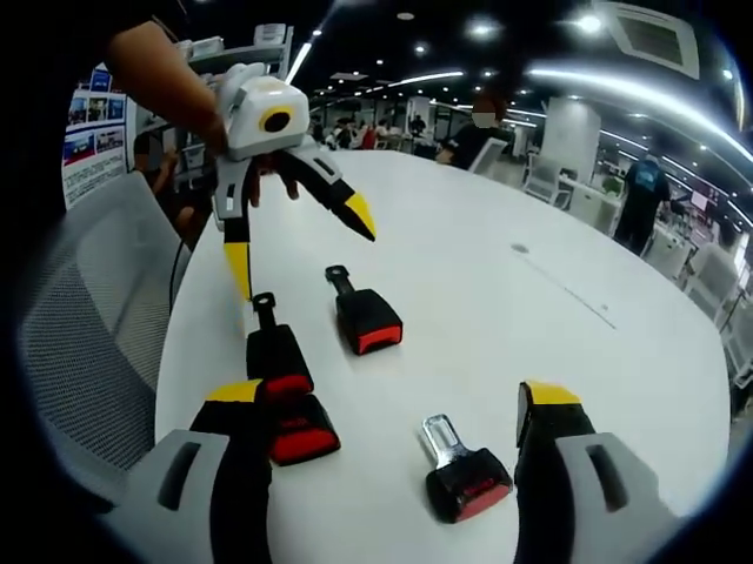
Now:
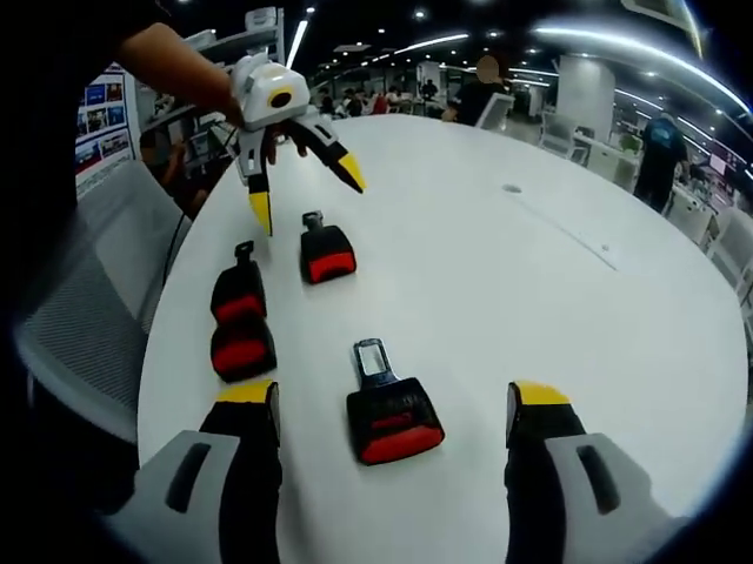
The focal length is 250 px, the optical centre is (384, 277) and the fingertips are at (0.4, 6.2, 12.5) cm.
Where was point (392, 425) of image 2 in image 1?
[478, 489]
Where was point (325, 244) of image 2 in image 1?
[368, 313]
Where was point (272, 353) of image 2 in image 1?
[334, 436]
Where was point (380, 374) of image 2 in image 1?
[452, 447]
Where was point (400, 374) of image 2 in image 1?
[470, 445]
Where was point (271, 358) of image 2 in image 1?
[335, 443]
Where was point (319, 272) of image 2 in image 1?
[366, 344]
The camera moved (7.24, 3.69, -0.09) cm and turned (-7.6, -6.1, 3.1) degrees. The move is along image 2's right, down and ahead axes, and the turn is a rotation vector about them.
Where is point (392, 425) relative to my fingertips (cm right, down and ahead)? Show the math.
Match in image 1: (478, 489)
Lens distortion: too large to triangulate
Depth ≈ 11.2 cm
Right of the camera ≈ 0.4 cm
Down from the camera ≈ 7.6 cm
From the fingertips = (right, down, depth) − fingertips = (0.4, 7.6, 11.2) − (0.4, 6.2, 12.5) = (0.0, 1.4, -1.3) cm
If I closed now, would that point be between the fingertips? maybe
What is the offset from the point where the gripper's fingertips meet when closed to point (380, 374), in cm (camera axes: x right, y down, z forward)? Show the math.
Match in image 1: (452, 447)
Lens distortion: too large to triangulate
Depth ≈ 15.2 cm
Right of the camera ≈ -0.3 cm
Down from the camera ≈ 6.3 cm
From the fingertips = (right, down, depth) − fingertips = (-0.3, 6.3, 15.2) − (0.4, 6.2, 12.5) = (-0.7, 0.1, 2.7) cm
If I closed now, would that point be between the fingertips? no
